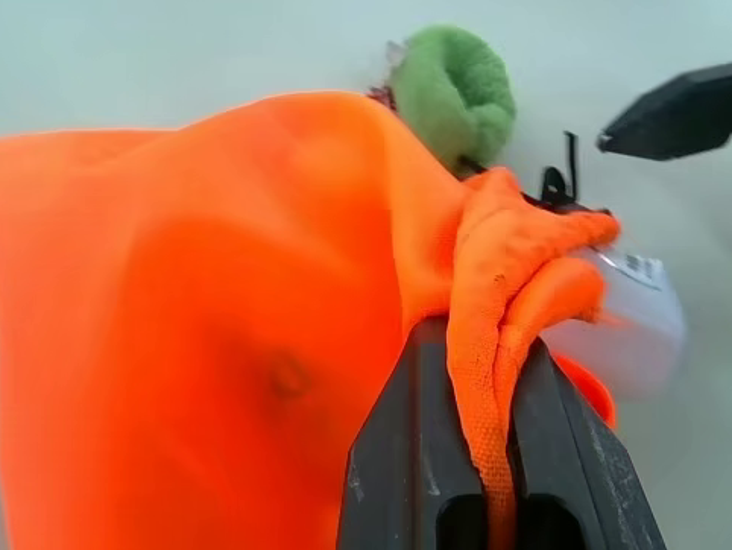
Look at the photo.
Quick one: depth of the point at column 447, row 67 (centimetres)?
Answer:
22.1
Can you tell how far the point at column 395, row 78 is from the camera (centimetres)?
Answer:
22.1
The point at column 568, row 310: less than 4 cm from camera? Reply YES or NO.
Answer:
NO
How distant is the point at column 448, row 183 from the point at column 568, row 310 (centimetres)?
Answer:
4.0
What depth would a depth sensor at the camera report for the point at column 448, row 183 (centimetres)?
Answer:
11.3
